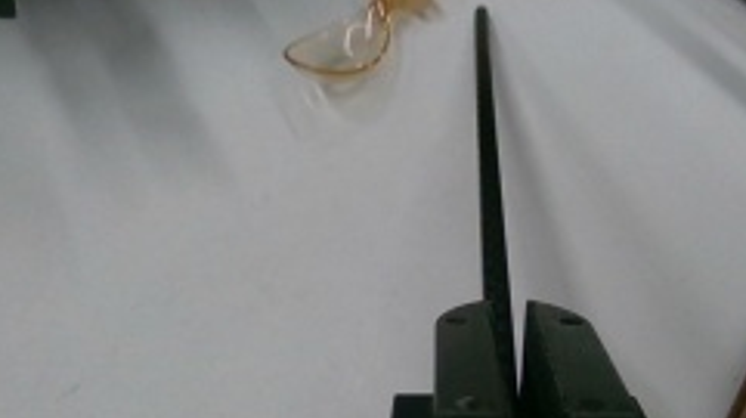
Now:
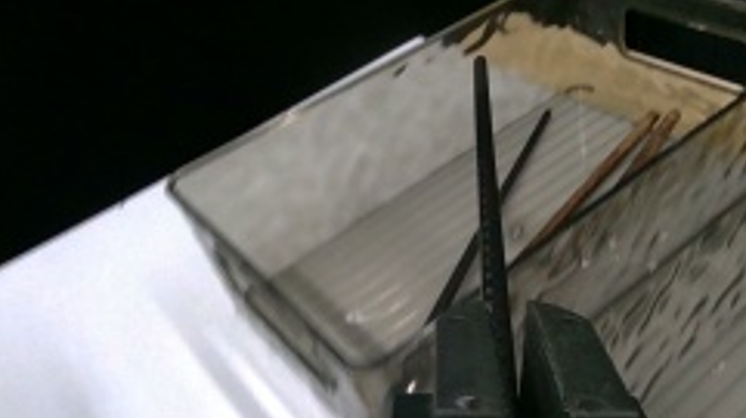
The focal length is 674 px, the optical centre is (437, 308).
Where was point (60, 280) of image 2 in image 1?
out of view
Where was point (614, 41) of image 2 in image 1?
out of view
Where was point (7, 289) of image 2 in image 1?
out of view
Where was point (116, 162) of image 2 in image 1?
out of view
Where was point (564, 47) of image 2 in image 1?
out of view
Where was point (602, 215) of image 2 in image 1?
out of view
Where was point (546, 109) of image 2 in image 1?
out of view
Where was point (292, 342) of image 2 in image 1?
out of view
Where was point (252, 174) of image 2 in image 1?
out of view
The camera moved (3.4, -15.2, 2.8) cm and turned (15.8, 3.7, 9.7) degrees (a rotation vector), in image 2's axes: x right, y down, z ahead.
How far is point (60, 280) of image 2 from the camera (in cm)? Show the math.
Match in image 1: out of view, so can't triangulate
Estimated depth ≈ 38.0 cm
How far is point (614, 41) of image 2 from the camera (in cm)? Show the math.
Match in image 1: out of view, so can't triangulate
Estimated depth ≈ 38.5 cm
